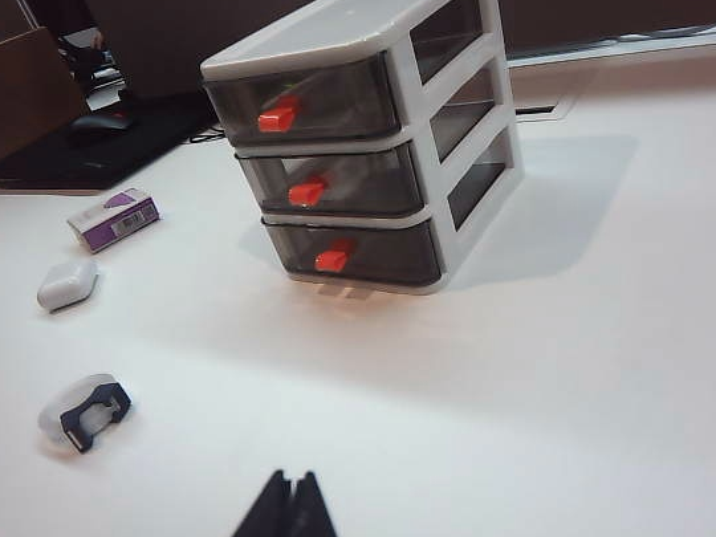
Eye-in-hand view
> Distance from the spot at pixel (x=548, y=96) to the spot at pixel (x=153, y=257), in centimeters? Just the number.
40.6
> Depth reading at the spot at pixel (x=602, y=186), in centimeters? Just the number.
42.7
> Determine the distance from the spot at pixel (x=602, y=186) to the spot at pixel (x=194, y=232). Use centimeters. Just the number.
35.5
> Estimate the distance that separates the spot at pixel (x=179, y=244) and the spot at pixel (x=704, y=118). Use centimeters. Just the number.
44.8
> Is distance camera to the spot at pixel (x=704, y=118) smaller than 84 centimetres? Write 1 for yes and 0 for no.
1
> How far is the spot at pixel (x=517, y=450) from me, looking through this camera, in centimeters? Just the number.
26.5
